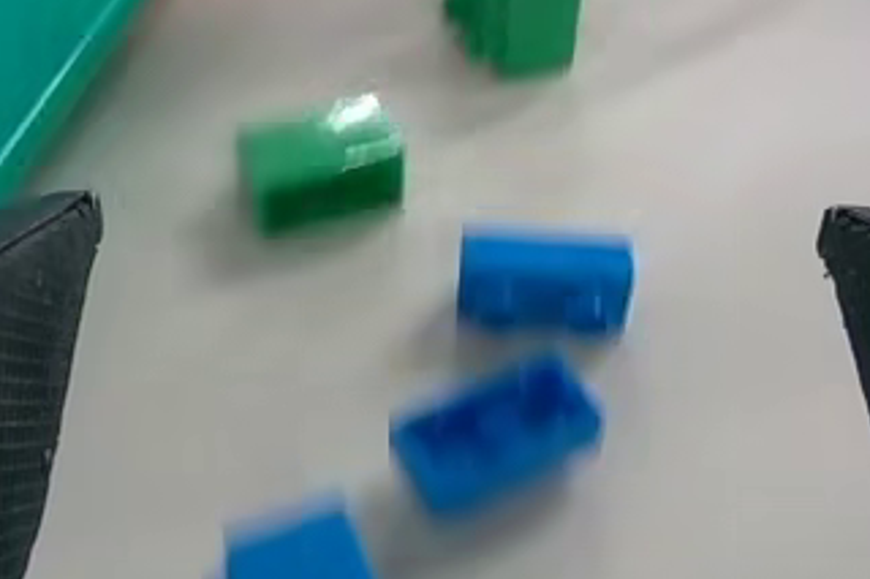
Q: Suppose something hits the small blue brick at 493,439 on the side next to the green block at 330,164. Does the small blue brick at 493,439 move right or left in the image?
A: Right.
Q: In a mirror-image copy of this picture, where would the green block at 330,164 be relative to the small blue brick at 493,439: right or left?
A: Right.
